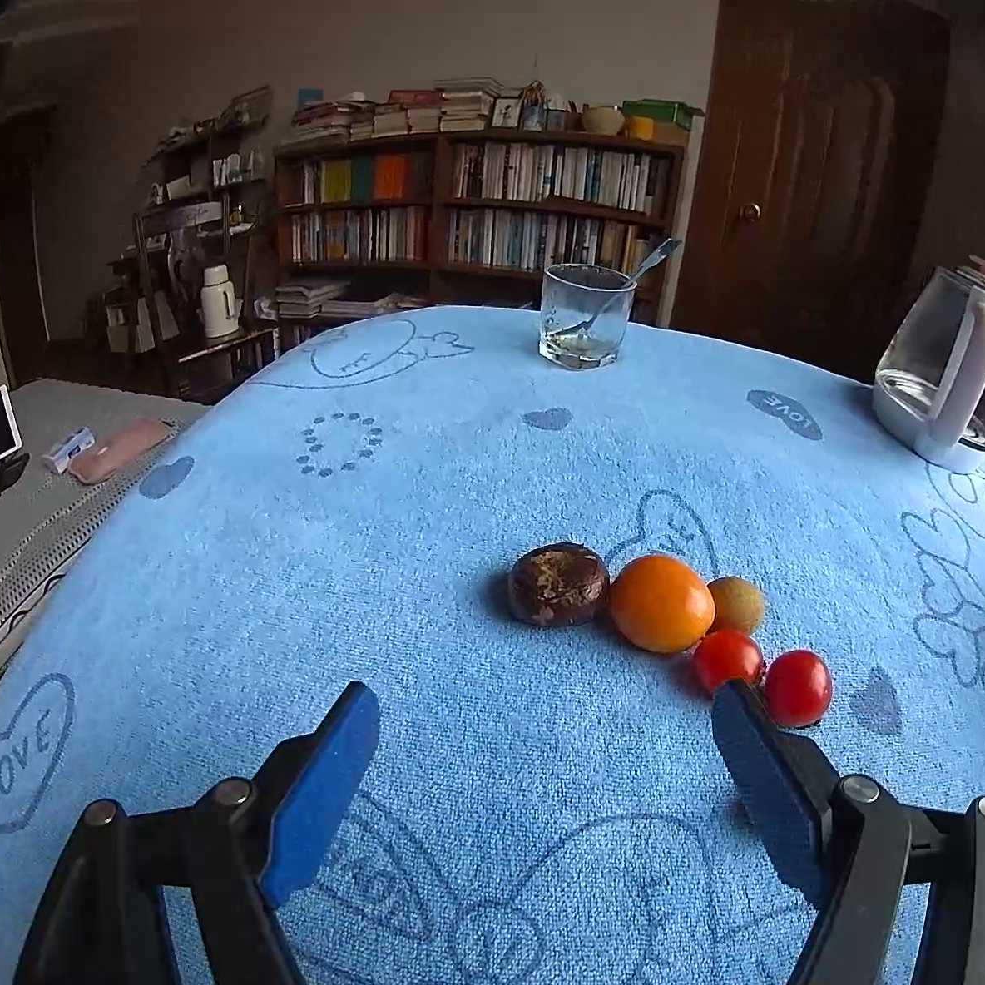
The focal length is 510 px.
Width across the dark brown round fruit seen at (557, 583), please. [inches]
1.5 inches.

